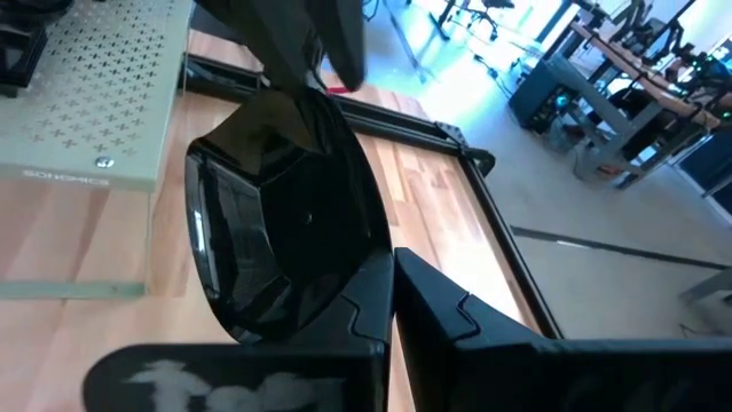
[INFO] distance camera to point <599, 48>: 3.198 meters.
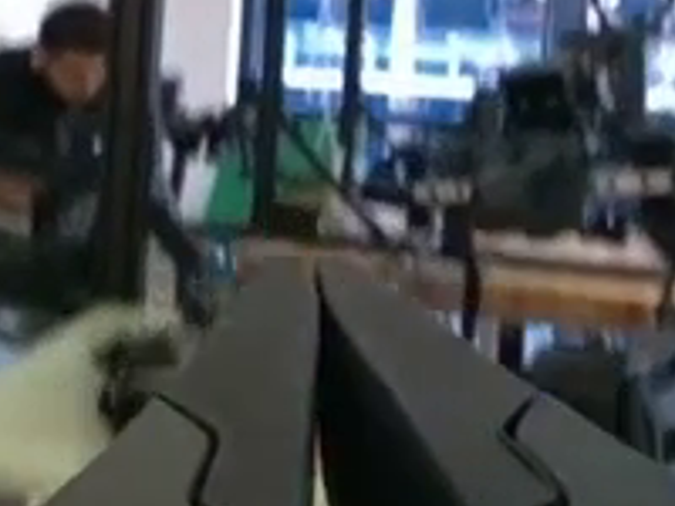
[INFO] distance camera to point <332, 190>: 2.155 meters.
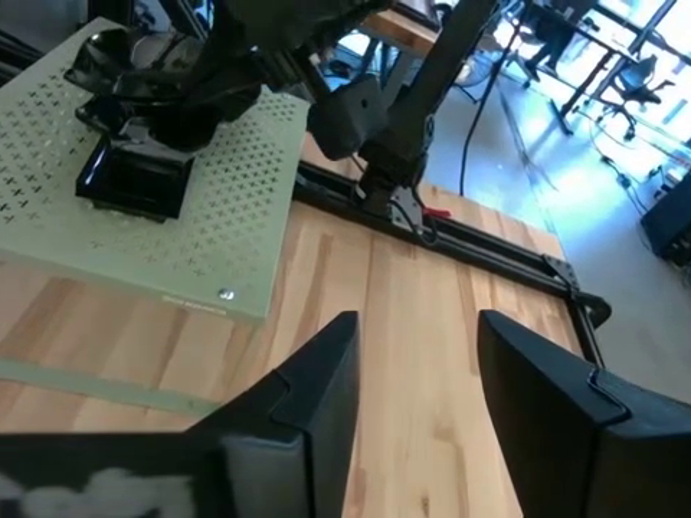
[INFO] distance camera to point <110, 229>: 0.319 meters.
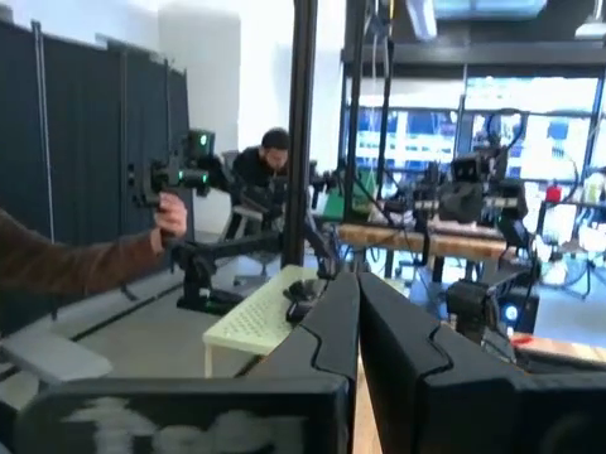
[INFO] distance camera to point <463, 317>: 0.751 meters.
